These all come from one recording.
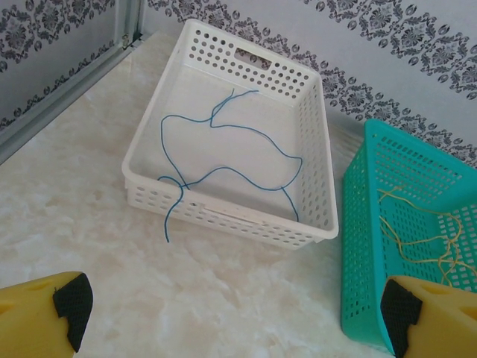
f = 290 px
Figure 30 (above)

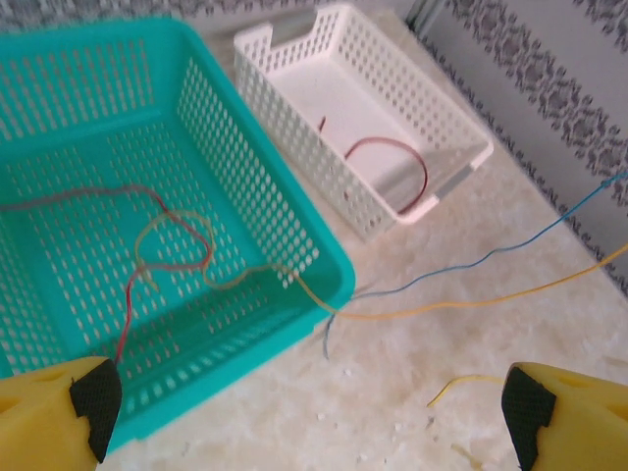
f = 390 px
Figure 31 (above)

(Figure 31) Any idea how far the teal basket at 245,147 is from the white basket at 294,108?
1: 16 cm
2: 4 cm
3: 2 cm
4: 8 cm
4
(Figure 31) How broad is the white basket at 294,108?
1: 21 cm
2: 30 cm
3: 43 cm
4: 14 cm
2
